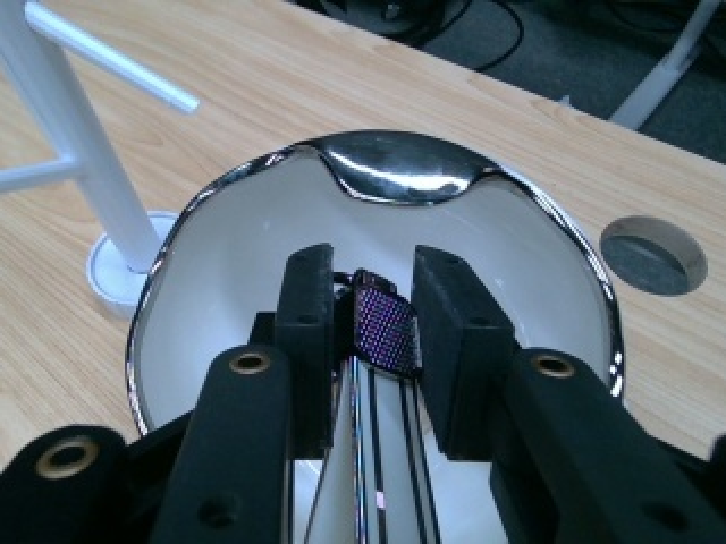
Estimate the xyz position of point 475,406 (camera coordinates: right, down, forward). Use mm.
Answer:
(18, 22, 81)

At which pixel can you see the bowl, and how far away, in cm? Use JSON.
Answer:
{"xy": [559, 239], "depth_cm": 13.5}

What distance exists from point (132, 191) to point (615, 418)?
199 mm

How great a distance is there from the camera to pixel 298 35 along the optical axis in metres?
0.370

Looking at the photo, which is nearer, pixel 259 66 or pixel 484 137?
pixel 484 137

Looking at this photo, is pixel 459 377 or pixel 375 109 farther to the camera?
pixel 375 109

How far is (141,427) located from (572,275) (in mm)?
119

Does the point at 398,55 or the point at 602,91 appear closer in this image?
the point at 398,55

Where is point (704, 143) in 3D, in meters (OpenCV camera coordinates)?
(0.829, -0.312, 1.246)

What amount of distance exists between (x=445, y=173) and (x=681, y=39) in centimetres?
153.6

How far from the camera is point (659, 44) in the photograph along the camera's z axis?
145.6cm

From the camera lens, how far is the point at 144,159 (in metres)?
0.298

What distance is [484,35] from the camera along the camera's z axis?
4.898 ft

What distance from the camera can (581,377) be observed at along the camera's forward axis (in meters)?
0.071

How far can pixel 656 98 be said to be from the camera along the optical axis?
4.271 ft

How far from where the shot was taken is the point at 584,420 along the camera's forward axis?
0.203ft

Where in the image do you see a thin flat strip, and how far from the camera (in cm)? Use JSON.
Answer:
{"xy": [386, 341], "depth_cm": 10.3}

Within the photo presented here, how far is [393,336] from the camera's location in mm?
105
